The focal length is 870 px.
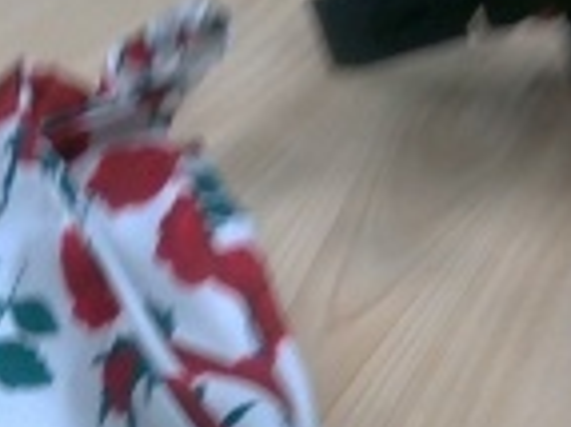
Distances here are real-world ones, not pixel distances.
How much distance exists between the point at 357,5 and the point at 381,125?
68 millimetres

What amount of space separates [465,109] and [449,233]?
67 millimetres

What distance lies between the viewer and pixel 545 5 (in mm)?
222

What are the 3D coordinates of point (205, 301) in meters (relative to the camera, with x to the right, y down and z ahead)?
(-0.016, 0.017, 0.169)

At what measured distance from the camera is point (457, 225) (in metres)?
0.260

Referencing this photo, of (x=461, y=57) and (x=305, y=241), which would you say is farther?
(x=461, y=57)

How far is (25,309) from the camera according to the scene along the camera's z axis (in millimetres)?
174

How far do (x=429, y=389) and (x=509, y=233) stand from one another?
0.067 metres

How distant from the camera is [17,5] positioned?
1.088 ft

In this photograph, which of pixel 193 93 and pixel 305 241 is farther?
pixel 193 93

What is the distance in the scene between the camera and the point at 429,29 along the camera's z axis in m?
0.235

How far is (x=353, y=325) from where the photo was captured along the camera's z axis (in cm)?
22.4

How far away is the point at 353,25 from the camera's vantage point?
0.775 ft

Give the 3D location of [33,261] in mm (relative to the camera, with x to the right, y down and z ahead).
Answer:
(-53, 10, 178)

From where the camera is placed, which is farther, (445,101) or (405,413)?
(445,101)

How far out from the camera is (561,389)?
0.711 feet

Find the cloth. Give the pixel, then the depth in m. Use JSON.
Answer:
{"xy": [1, 353], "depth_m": 0.168}

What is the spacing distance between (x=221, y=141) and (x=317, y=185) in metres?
0.035
